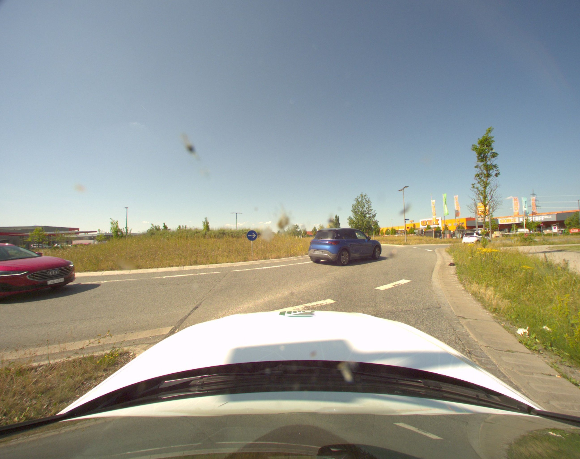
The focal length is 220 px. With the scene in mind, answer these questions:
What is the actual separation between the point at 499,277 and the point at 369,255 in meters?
5.30

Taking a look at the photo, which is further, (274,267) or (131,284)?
(274,267)

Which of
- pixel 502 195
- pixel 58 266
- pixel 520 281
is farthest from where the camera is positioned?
pixel 502 195

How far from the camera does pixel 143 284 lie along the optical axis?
6.64 metres

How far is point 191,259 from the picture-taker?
11.4 m

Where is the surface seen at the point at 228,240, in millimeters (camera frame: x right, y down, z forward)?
(-4802, 857, 15833)

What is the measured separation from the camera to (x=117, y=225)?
4608 centimetres

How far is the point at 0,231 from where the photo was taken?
7346cm

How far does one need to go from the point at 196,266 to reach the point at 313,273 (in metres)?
5.33

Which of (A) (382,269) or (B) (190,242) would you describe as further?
(B) (190,242)

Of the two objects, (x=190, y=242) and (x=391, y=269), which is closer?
(x=391, y=269)

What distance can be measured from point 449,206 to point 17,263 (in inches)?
2144

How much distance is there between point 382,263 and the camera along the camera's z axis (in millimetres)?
9482

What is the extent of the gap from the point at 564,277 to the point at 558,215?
117269 mm

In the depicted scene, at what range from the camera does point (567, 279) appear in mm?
4903

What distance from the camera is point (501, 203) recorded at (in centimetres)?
1082

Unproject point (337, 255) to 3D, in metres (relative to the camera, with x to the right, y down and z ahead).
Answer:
(1.82, 1.13, 9.16)

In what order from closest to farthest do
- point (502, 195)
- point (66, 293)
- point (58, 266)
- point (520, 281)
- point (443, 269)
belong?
point (520, 281)
point (66, 293)
point (58, 266)
point (443, 269)
point (502, 195)

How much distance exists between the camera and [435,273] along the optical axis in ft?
22.7

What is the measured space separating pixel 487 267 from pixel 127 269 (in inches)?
513

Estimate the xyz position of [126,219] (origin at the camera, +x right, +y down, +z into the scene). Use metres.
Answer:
(-27.26, -1.37, 35.32)

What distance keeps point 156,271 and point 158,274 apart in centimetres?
77

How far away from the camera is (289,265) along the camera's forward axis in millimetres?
9436
